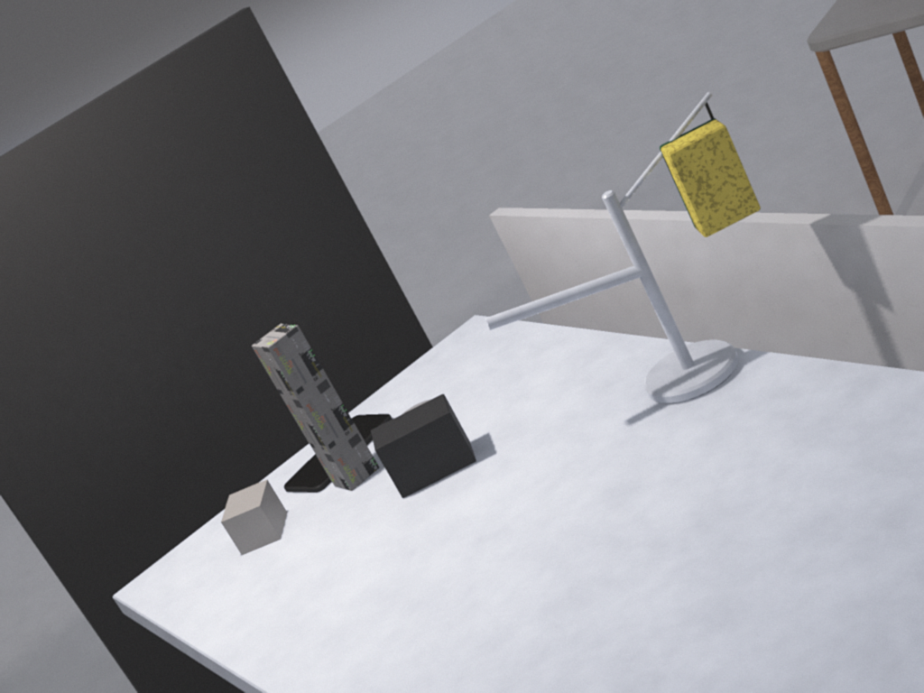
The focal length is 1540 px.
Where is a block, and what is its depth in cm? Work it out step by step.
Location: (422, 446)
Opposite edges: (384, 465), (461, 426)
Apparent size = sqrt((461 - 384)^2 + (465 - 426)^2) = 86 px
Real size: about 9.7 cm
Distance from the camera = focal length * real size / apparent size = 1540 * 9.7 / 86 = 173.7 cm
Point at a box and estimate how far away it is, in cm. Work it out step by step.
Location: (316, 406)
Opposite edges: (271, 330), (361, 482)
Apparent size = sqrt((361 - 271)^2 + (482 - 330)^2) = 177 px
Real size: about 21.1 cm
Distance from the camera = focal length * real size / apparent size = 1540 * 21.1 / 177 = 183.6 cm
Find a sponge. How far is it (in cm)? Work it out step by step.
Location: (710, 177)
Opposite edges: (689, 130), (731, 224)
Apparent size = sqrt((731 - 689)^2 + (224 - 130)^2) = 103 px
Real size: about 10.6 cm
Distance from the camera = focal length * real size / apparent size = 1540 * 10.6 / 103 = 158.5 cm
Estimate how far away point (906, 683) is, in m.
1.109
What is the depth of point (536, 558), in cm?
149.0
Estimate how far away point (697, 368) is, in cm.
164.4
